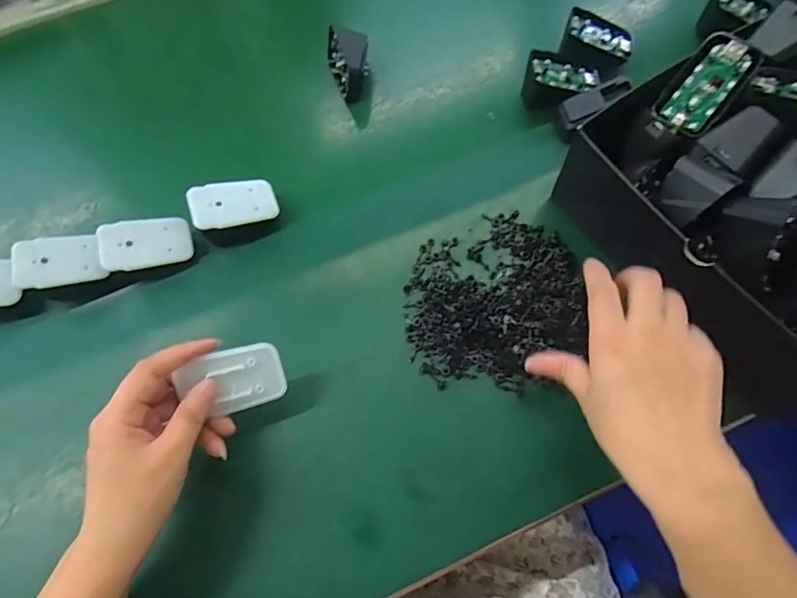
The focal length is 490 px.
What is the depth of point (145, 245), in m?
0.410
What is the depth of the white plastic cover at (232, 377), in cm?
33.5
